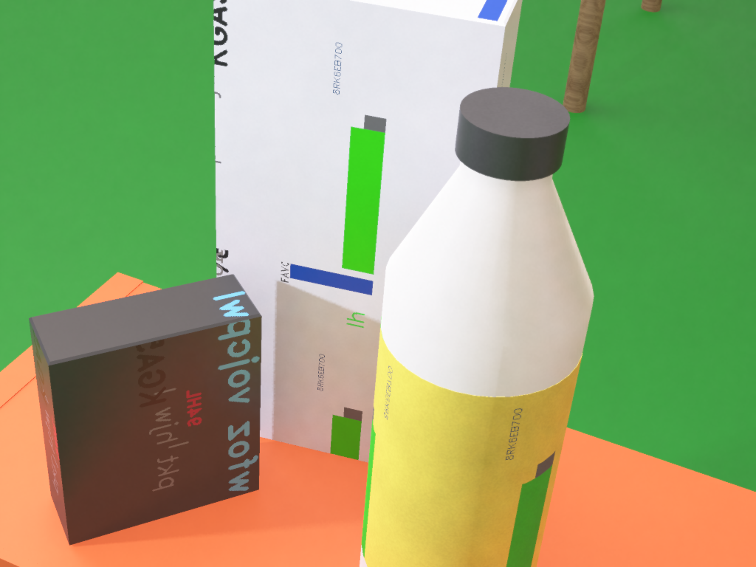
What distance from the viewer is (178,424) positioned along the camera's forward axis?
1.369 feet

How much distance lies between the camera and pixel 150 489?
42.9 cm

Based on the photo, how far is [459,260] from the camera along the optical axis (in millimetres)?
328

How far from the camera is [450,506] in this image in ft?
1.198

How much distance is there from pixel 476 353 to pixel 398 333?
2.6cm

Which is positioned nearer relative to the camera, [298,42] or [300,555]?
[298,42]

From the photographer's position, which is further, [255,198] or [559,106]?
[255,198]

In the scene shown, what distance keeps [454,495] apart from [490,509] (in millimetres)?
13

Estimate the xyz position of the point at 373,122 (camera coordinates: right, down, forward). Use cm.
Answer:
(-0.2, -5.3, 38.7)

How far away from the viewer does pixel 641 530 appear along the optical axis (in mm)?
453

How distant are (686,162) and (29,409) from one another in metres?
1.025

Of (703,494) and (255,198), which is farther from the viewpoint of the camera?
(703,494)

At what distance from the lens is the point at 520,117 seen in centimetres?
31.9

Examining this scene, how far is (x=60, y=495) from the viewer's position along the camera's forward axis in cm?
41.8

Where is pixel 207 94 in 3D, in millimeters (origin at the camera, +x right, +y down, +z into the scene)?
(-203, -225, 1414)

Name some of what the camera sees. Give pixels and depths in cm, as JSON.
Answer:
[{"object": "bottle", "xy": [478, 350], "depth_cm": 33.0}]

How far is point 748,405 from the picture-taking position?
1.009 m

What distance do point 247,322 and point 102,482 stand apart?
0.254ft
